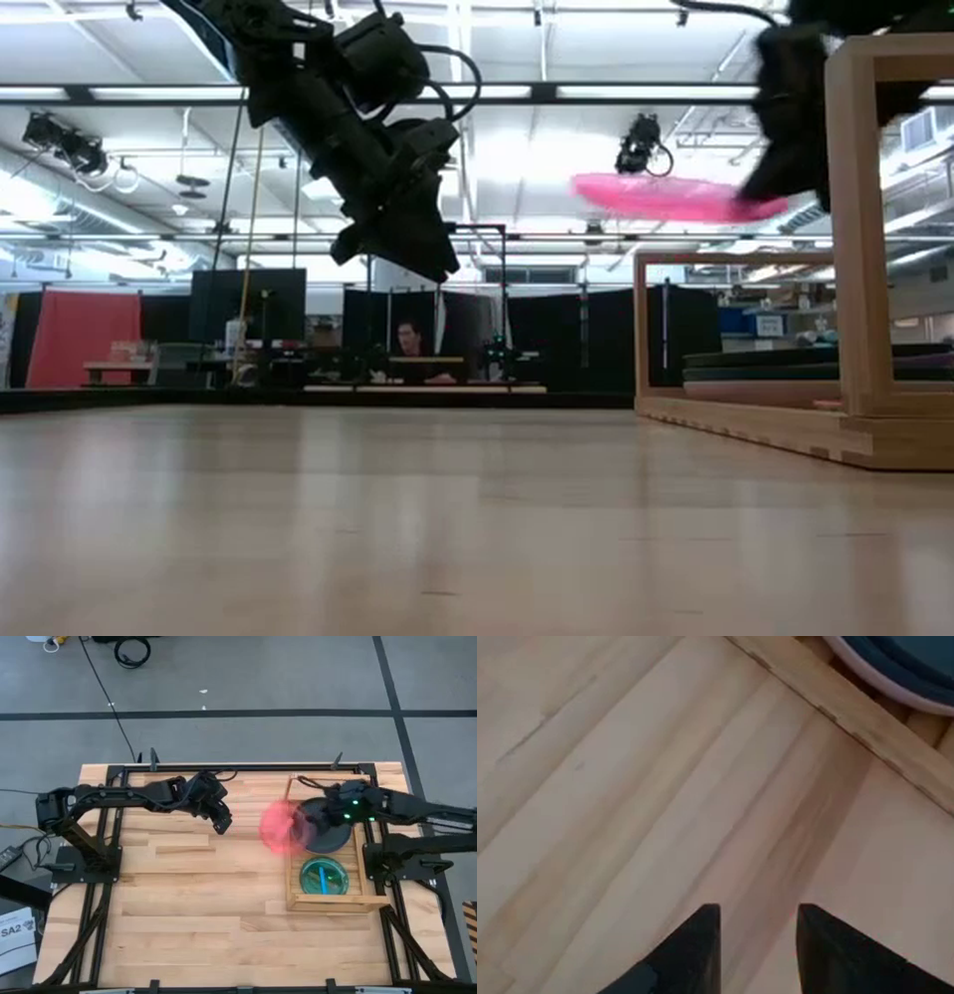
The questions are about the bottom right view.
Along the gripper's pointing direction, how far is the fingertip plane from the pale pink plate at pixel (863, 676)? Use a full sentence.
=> The remaining forward travel before the fingers are even with the pale pink plate at pixel (863, 676) is 0.211 m.
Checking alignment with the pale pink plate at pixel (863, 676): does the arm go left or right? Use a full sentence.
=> To line up with the pale pink plate at pixel (863, 676), the gripper must shift right.
